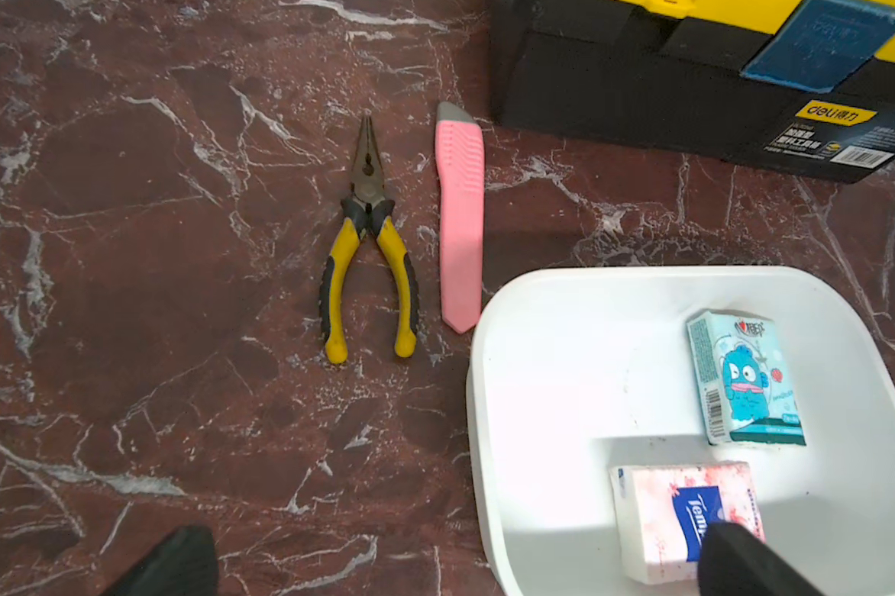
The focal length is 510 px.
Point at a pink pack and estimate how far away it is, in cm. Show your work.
Position in the image: (670, 513)
Opposite edges: (619, 528), (758, 510)
Apparent span = √((758 − 619)² + (528 − 510)²) = 140 px
Real span ≈ 7.7 cm
Depth = focal length × real span / apparent span = 510 × 7.7 / 140 = 28.1 cm
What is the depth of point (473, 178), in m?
0.350
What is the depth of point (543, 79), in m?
0.338
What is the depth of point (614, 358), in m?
0.328
